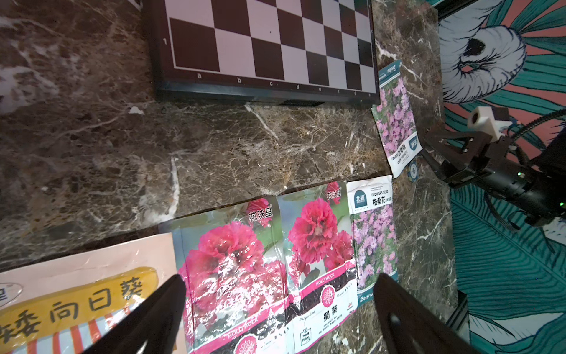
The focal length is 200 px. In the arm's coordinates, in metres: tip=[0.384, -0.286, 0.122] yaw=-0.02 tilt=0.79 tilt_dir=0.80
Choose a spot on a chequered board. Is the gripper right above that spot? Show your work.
Chequered board: at (289, 41)
Where the gripper would land: (214, 240)
Error right in the picture ≈ 0.058 m
Error up in the picture ≈ 0.178 m
Picture right, in the arm's axes = (cos(yaw), sin(yaw)) = (cos(-0.02), sin(-0.02)) = (1.000, -0.020)
Picture up, in the arm's axes = (-sin(yaw), cos(yaw)) = (0.020, 1.000)
Move = error right × picture right + error up × picture up = 0.058 × (1.000, -0.020) + 0.178 × (0.020, 1.000) = (0.062, 0.177) m
Target = tip + move = (0.384, -0.286) + (0.062, 0.177) = (0.446, -0.109) m
Distance to move = √(0.062² + 0.177²) = 0.188 m
Lined up (within 0.02 m)? 0.188 ≥ 0.02, so no
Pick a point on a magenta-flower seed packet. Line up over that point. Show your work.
Magenta-flower seed packet: at (315, 215)
Where the gripper would land: (214, 240)
Error right in the picture ≈ 0.120 m
Error up in the picture ≈ 0.012 m
Picture right, in the arm's axes = (cos(yaw), sin(yaw)) = (cos(-0.02), sin(-0.02)) = (1.000, -0.020)
Picture up, in the arm's axes = (-sin(yaw), cos(yaw)) = (0.020, 1.000)
Move = error right × picture right + error up × picture up = 0.120 × (1.000, -0.020) + 0.012 × (0.020, 1.000) = (0.120, 0.010) m
Target = tip + move = (0.384, -0.286) + (0.120, 0.010) = (0.504, -0.276) m
Distance to move = √(0.120² + 0.010²) = 0.120 m
Lined up before the move (within 0.02 m)? 0.120 ≥ 0.02, so no
